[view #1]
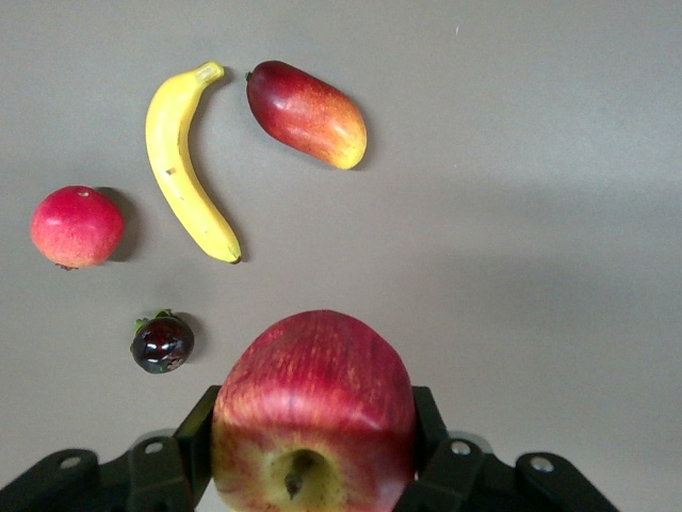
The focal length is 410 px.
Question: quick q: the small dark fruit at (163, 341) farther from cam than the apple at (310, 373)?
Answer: yes

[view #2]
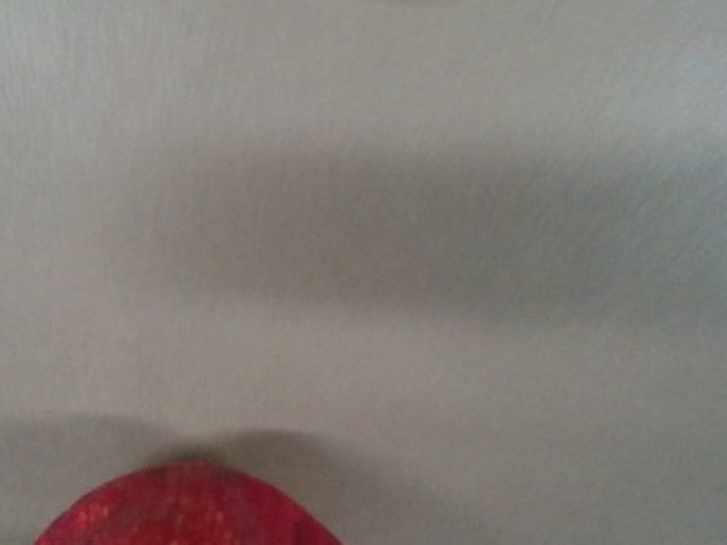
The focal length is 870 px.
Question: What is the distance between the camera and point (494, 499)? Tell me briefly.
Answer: About 7 inches.

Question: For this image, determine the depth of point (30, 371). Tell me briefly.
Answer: Roughly 7 inches from the viewpoint.

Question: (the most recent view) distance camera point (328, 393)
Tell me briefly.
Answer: Looks like 7 inches.

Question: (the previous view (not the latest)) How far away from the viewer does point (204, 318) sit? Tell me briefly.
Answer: 18 inches from the camera.

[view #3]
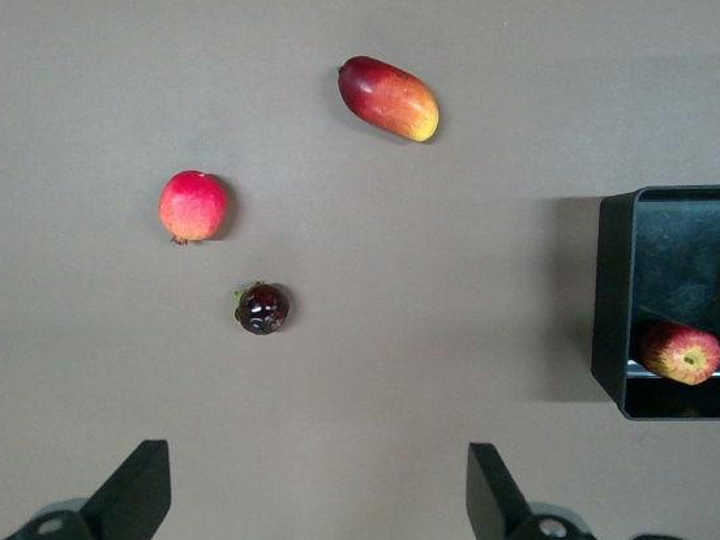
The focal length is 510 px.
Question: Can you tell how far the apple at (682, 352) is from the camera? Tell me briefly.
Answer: Depth: 21 inches.

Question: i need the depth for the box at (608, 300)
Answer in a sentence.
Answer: I'd estimate 22 inches.

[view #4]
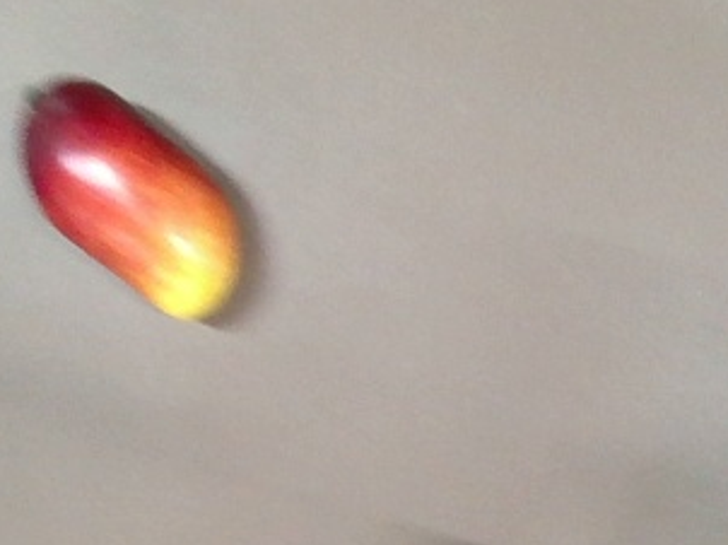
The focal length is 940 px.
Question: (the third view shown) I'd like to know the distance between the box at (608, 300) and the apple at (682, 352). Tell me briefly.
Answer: About 4 inches apart.

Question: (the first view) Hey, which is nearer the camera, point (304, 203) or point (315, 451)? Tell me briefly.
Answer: Point (315, 451), by the look of it.

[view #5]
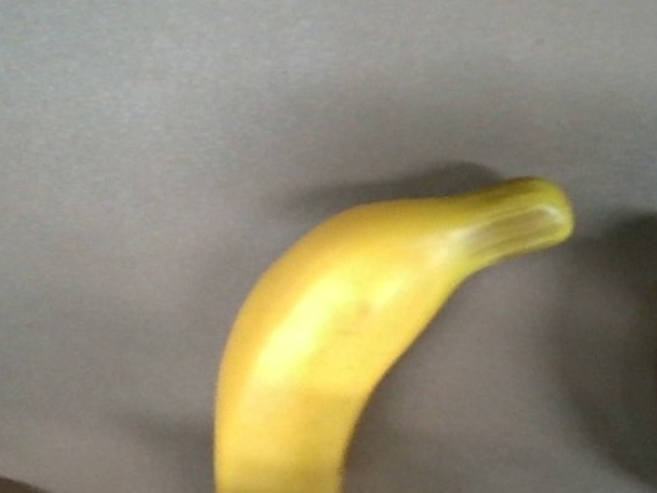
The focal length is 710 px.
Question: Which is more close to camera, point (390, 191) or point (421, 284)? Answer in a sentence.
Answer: It looks like point (421, 284) is nearer.

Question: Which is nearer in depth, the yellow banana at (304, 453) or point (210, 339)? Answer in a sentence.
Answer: That's the yellow banana at (304, 453).

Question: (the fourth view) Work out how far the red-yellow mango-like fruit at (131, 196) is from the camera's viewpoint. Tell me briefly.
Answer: About 16 inches from the camera.

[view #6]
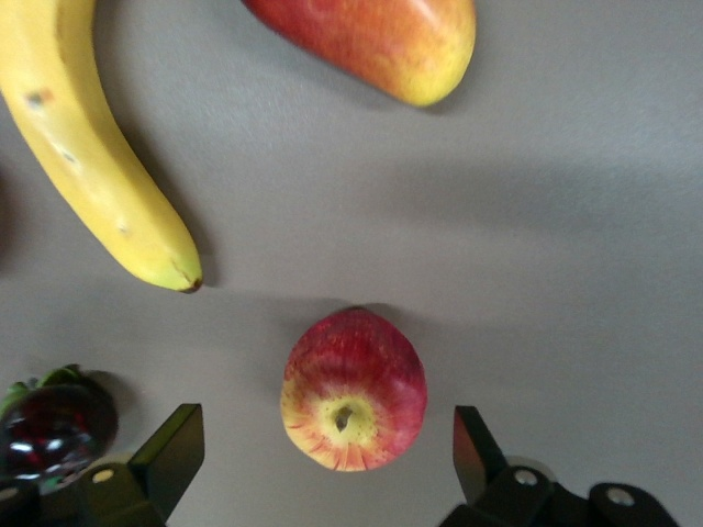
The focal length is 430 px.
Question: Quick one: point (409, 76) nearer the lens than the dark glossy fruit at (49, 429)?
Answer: yes

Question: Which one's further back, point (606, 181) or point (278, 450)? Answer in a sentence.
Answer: My answer is point (278, 450).

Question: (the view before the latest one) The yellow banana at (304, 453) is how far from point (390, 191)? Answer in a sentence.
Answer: They're about 3 inches apart.

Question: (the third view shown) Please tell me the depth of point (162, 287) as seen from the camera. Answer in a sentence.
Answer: The depth is 25 inches.

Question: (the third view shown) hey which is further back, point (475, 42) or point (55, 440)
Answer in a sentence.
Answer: My answer is point (55, 440).

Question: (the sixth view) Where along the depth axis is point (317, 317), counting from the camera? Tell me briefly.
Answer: About 10 inches.

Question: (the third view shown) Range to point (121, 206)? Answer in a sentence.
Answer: The depth is 24 inches.

